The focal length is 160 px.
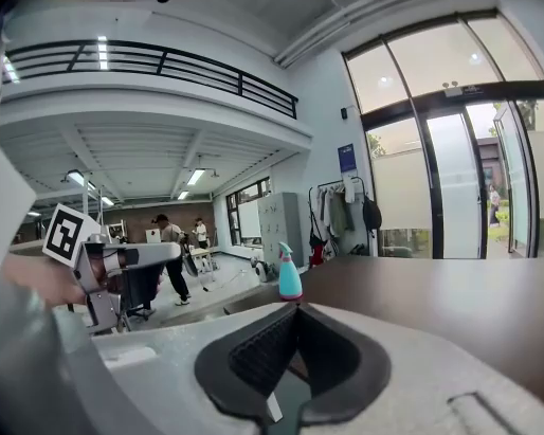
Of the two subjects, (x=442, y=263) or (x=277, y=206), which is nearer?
(x=442, y=263)

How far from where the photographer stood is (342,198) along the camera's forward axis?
220.2cm

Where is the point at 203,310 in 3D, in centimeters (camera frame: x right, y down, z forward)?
(-109.3, 140.7, 221.5)

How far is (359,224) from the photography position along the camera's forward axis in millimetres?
2286

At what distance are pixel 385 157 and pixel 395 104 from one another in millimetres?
906

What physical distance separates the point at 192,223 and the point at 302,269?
442.4cm

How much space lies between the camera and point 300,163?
124.12 inches

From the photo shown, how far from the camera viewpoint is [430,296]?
0.304 m

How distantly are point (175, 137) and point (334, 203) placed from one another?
2.721 metres

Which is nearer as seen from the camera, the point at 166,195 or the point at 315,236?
the point at 315,236

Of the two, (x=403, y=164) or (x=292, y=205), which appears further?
(x=292, y=205)

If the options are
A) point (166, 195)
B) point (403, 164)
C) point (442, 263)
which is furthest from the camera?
point (166, 195)

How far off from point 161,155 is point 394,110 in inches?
164.10

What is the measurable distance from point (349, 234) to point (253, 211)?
3220 millimetres

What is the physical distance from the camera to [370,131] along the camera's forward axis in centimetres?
223.1

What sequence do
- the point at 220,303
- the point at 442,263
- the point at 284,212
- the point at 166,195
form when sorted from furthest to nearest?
the point at 166,195 → the point at 284,212 → the point at 220,303 → the point at 442,263

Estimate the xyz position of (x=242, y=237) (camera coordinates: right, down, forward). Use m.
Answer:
(-1.030, 0.701, 5.638)

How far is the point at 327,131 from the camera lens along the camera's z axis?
101.36 inches

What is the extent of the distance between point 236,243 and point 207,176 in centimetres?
254.3

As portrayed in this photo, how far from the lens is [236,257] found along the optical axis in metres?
5.604

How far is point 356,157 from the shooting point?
2.230m

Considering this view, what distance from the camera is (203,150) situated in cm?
299.9

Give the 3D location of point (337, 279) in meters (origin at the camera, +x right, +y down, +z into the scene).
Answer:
(0.266, 0.262, 0.599)
